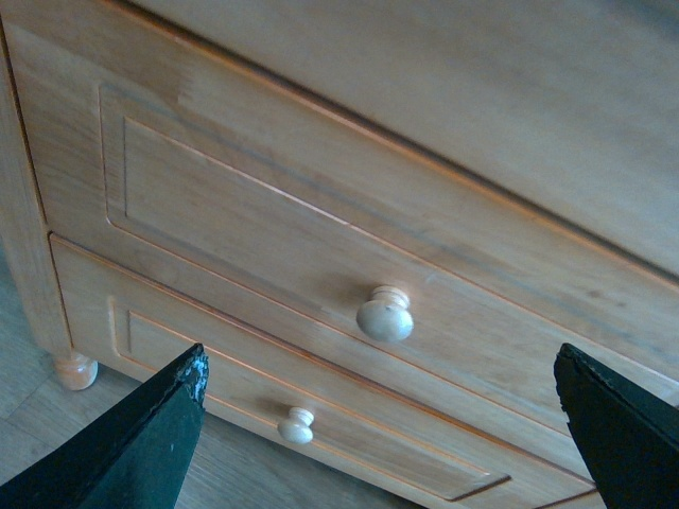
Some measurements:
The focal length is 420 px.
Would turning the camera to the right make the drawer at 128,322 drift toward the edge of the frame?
yes

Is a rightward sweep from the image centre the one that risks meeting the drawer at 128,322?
no

